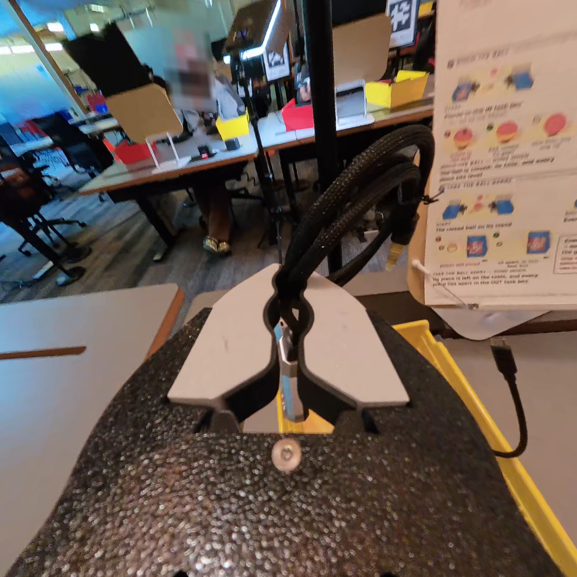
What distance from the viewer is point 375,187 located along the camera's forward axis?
98 millimetres

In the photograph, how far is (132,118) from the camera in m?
1.336

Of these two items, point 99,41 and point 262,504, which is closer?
point 262,504

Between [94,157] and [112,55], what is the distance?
9.192 ft

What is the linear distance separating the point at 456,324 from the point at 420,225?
0.208 meters

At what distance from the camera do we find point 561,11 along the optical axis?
9.28 inches

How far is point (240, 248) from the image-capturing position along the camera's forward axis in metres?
1.990

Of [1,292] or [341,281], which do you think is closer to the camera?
[341,281]

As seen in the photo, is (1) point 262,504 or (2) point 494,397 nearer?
(1) point 262,504

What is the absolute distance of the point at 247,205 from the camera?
2.444 metres

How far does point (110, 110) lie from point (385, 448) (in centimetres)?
188.0

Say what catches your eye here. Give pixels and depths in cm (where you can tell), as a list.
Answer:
- yellow bin (462, 387)
- black pole (318, 93): 49.4 cm
- white stand (481, 323): 40.5 cm
- gold plug (392, 254): 18.3 cm
- small plug (505, 365): 20.0 cm

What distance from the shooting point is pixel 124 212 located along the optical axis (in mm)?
3048

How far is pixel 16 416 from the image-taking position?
16.43 inches

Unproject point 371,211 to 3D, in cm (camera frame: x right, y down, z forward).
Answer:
(62.0, -57.3, 180.6)

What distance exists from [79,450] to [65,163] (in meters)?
5.954

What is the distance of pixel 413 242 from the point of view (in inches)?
12.80

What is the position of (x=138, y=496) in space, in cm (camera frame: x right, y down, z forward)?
(-2.7, 3.7, 4.3)
